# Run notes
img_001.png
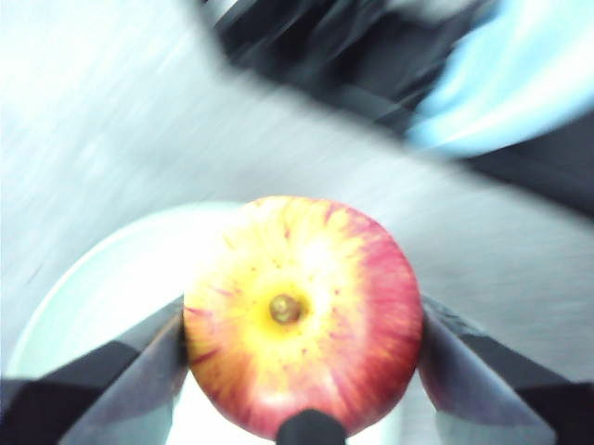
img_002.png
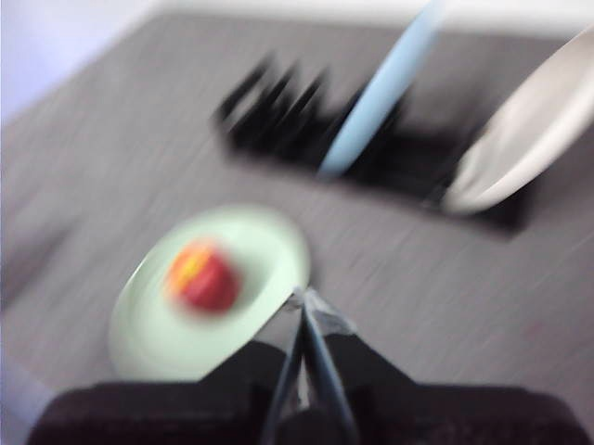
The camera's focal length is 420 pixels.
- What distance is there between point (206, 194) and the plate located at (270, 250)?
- roughly 15.3 cm
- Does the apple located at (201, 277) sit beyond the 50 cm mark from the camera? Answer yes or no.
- no
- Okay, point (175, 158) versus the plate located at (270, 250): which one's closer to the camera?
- the plate located at (270, 250)
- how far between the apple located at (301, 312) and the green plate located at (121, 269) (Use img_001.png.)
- roughly 20.5 cm
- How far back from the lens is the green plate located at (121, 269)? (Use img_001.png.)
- roughly 27.8 cm
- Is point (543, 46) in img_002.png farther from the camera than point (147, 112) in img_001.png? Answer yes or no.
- yes
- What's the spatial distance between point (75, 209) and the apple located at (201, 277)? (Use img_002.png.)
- roughly 31.6 cm
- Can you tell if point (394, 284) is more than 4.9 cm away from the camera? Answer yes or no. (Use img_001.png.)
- yes
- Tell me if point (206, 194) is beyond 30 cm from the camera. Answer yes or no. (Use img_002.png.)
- yes
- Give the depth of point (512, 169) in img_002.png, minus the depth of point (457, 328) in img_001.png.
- 25.6 cm
